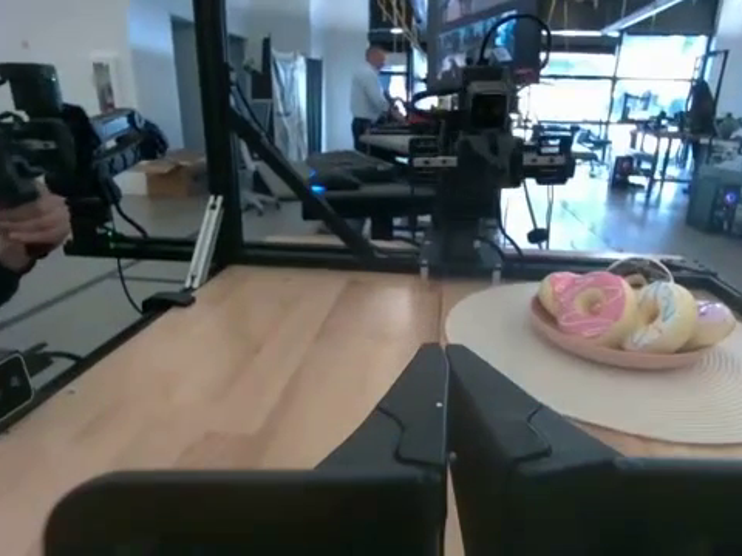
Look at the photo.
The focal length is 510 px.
[request] how long the white donut at pixel (660,334) is, in cm?
[reply] 7.2
[request] In the real world, how wide is the pink donut at pixel (595,298), in cm?
[reply] 7.4
